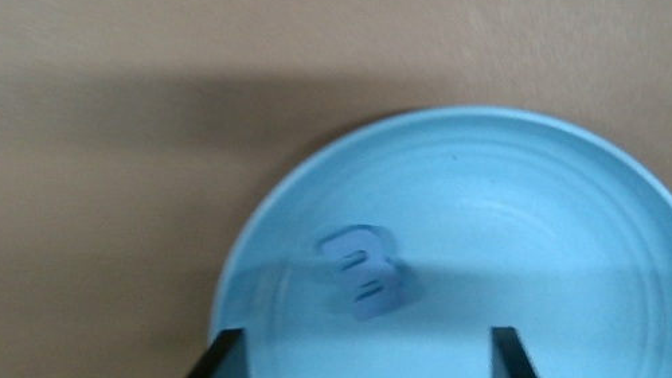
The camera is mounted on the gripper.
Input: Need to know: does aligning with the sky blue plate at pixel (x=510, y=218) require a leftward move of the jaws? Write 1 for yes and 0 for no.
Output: 0
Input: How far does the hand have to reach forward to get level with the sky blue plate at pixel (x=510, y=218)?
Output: It's 2.0 inches.
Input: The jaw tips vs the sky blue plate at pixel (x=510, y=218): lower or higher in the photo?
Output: In the photo, the jaw tips appear lower than the sky blue plate at pixel (x=510, y=218).
